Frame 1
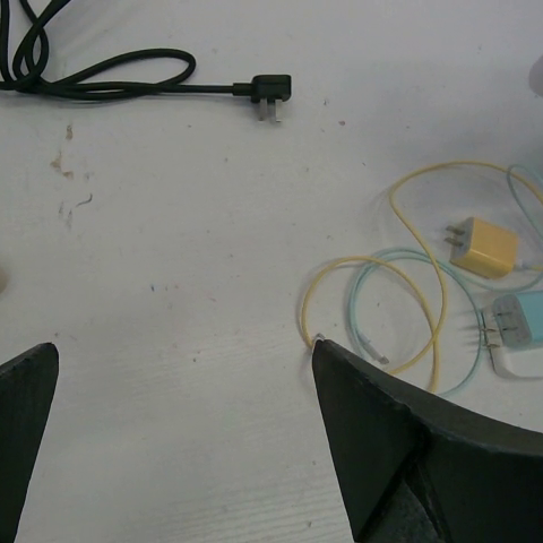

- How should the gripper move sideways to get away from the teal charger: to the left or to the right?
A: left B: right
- A
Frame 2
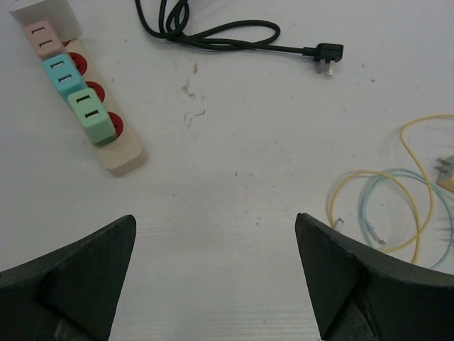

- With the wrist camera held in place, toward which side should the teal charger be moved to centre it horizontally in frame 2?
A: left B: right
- B
